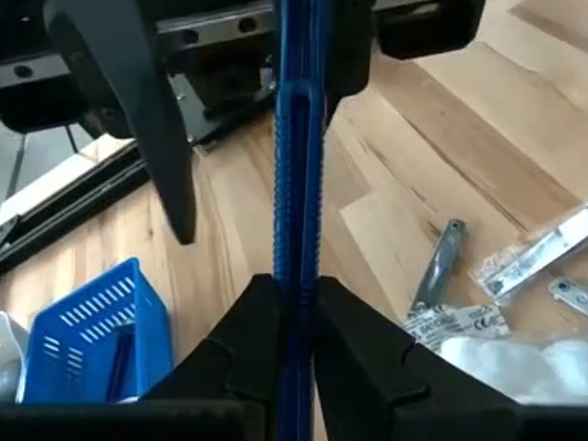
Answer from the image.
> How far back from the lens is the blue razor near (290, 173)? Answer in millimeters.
Its depth is about 93 mm.
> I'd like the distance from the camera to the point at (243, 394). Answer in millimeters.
Depth: 60 mm.
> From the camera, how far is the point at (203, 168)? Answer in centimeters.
Approximately 54.8 cm.
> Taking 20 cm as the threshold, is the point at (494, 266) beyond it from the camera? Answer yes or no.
Yes.
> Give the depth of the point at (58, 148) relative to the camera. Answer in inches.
The camera is 124.2 in from the point at (58, 148).
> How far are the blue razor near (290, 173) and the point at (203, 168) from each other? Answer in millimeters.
Looks like 469 mm.
